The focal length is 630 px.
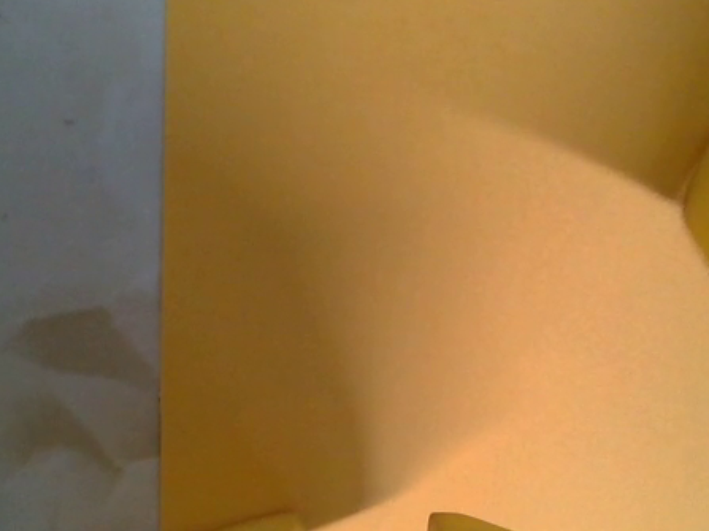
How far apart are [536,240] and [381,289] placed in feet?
0.095

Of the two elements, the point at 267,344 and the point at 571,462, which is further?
the point at 571,462

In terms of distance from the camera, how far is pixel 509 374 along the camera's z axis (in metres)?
0.103

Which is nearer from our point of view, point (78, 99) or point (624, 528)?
point (78, 99)

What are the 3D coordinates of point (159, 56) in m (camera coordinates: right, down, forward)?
(-0.019, -0.021, 0.064)

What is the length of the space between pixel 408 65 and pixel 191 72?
0.028 meters

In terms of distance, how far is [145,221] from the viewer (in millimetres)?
67

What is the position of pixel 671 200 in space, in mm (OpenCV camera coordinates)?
(57, -12, 112)

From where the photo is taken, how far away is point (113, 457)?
0.232 ft

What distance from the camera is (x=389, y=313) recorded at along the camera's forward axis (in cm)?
8.8

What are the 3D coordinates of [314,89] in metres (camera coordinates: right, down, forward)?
(-0.005, -0.020, 0.074)

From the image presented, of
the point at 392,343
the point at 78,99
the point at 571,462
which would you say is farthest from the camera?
the point at 571,462

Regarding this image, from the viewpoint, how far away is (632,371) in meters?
0.120

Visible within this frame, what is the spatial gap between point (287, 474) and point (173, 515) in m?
0.016

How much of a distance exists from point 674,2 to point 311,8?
0.214ft

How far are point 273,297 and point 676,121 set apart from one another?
78 mm

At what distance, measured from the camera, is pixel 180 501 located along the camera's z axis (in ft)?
0.254

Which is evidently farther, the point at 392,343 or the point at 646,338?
the point at 646,338

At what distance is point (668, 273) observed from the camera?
0.118 meters

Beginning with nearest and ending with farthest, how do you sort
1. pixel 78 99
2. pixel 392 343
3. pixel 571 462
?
pixel 78 99 < pixel 392 343 < pixel 571 462

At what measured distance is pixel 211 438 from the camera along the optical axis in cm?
7.8

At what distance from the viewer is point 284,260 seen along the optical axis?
7.7cm
